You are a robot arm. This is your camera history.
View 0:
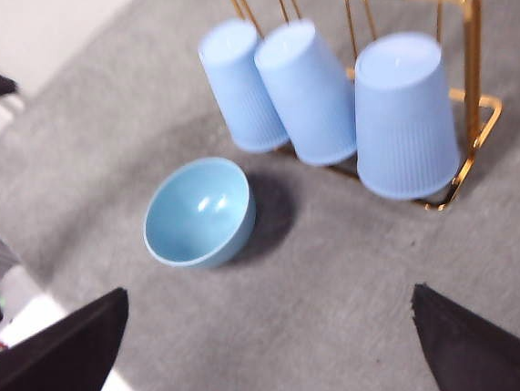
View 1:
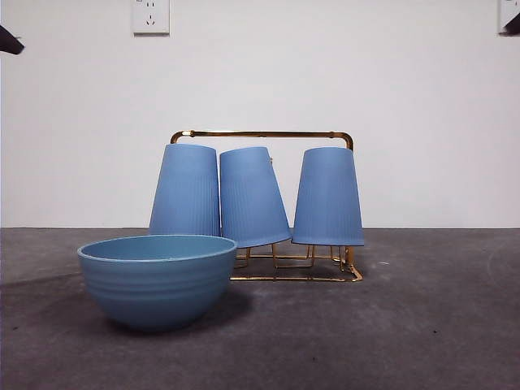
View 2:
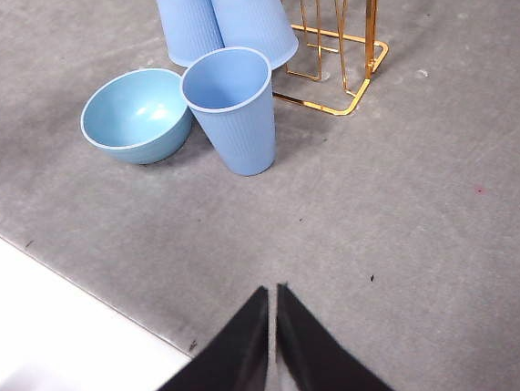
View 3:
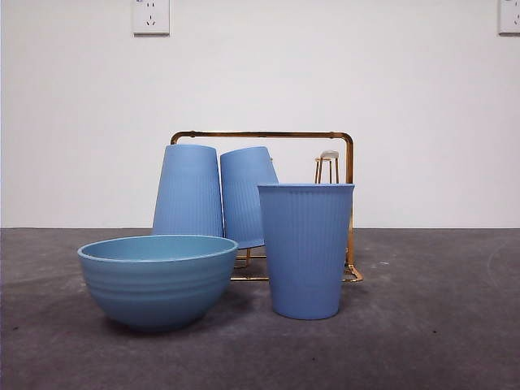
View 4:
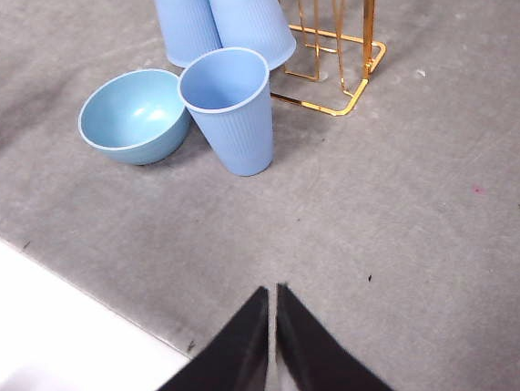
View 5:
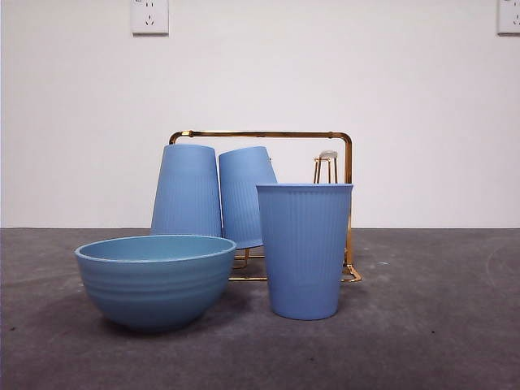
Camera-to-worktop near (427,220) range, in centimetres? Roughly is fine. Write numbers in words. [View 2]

thirty-seven centimetres

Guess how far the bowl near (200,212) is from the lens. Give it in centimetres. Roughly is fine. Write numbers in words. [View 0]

forty-six centimetres

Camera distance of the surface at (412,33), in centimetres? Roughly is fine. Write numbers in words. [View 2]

fifty-one centimetres

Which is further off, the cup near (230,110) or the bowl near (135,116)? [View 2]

the bowl

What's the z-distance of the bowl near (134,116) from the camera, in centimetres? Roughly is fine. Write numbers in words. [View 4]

forty-nine centimetres

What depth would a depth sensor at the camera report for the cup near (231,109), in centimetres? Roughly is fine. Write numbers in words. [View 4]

thirty-four centimetres

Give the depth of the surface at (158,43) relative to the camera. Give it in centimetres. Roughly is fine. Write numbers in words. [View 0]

seventy-three centimetres

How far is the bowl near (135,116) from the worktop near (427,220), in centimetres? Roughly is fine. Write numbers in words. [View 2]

thirty-four centimetres

